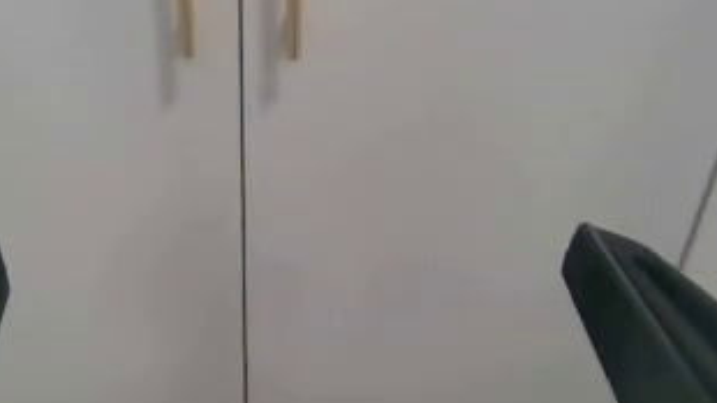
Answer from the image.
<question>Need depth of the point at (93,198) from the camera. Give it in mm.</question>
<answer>651</answer>
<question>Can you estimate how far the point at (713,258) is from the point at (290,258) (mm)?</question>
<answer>397</answer>
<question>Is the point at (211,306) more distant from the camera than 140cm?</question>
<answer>no</answer>
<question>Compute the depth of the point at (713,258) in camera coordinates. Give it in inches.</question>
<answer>30.2</answer>
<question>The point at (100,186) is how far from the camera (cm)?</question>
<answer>64.7</answer>
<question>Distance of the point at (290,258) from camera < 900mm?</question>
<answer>yes</answer>
